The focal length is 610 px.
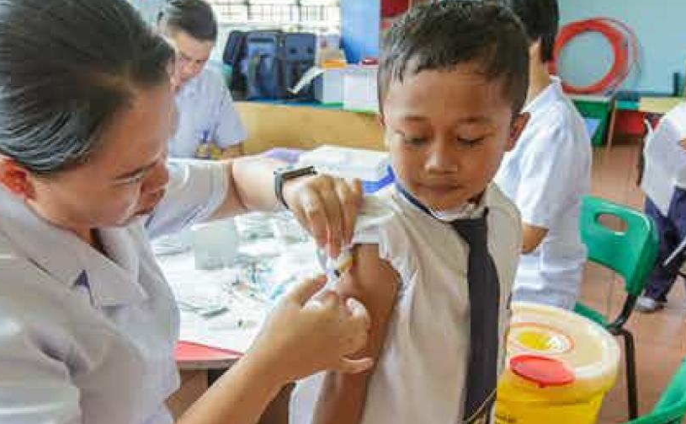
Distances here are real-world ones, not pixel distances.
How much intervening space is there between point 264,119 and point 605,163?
445 centimetres

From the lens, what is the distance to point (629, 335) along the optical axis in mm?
2115

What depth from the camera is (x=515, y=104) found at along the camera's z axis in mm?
916

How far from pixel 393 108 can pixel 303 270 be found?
0.83 meters

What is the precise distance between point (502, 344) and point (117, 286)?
2.06 feet

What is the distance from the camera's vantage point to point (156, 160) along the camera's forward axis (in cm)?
75

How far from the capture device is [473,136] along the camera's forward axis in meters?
0.85

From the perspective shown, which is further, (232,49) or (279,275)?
(232,49)

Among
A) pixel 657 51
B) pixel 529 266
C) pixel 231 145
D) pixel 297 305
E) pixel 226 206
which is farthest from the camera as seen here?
pixel 657 51

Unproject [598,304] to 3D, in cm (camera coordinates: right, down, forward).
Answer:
(140, 51, 333)

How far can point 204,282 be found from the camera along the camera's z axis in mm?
1575

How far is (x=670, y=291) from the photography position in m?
3.54

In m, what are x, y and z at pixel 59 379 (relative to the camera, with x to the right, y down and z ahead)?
(-0.31, 0.18, 0.65)

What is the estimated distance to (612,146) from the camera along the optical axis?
23.3 ft

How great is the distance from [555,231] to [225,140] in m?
1.73

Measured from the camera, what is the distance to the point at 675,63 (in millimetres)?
7046

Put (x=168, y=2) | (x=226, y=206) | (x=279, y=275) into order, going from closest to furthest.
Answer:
1. (x=226, y=206)
2. (x=279, y=275)
3. (x=168, y=2)

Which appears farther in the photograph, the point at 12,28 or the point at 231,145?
the point at 231,145

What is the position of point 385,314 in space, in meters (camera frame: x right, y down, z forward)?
(0.06, 0.14, 0.84)

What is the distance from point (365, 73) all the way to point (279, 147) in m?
0.67

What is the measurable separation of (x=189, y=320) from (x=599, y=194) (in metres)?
4.65

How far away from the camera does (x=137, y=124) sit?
0.70 metres

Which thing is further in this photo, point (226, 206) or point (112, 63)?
point (226, 206)
